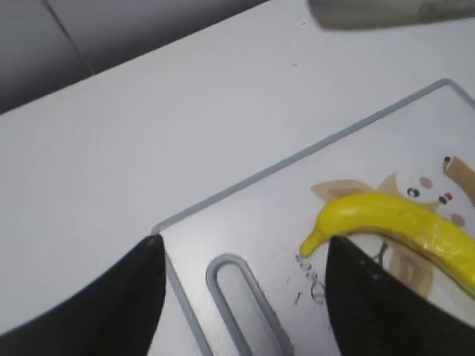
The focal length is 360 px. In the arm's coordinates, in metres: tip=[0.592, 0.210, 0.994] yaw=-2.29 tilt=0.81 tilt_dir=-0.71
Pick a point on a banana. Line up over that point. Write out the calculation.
Banana: pixel (372, 211)
Going straight down, the gripper lands at: (244, 313)
Offset right in the image ≈ 0.109 m
Offset up in the image ≈ 0.081 m
Image right, in the arm's axes = (cos(yaw), sin(yaw)) = (cos(-2.29), sin(-2.29)) = (-0.659, -0.752)
Image up, in the arm's axes = (-sin(yaw), cos(yaw)) = (0.752, -0.659)
Move = offset right * image right + offset up * image up = 0.109 * (-0.659, -0.752) + 0.081 * (0.752, -0.659) = (-0.011, -0.135) m
Goal = tip + move = (0.592, 0.210) + (-0.011, -0.135) = (0.581, 0.075) m
Length of the move = sqrt((-0.011)^2 + (-0.135)^2) = 0.135 m
Lined up already (within 0.02 m)? 0.135 >= 0.02, so no
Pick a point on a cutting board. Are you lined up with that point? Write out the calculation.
Cutting board: pixel (254, 297)
Going straight down, the gripper lands at: (244, 313)
Offset right in the image ≈ 0.009 m
Offset up in the image ≈ 0.014 m
Image right, in the arm's axes = (cos(yaw), sin(yaw)) = (cos(-2.29), sin(-2.29)) = (-0.659, -0.752)
Image up, in the arm's axes = (-sin(yaw), cos(yaw)) = (0.752, -0.659)
Move = offset right * image right + offset up * image up = 0.009 * (-0.659, -0.752) + 0.014 * (0.752, -0.659) = (0.005, -0.016) m
Goal = tip + move = (0.592, 0.210) + (0.005, -0.016) = (0.597, 0.194) m
Length of the move = sqrt(0.005^2 + (-0.016)^2) = 0.017 m
Lined up (within 0.02 m)? 0.017 < 0.02, so yes
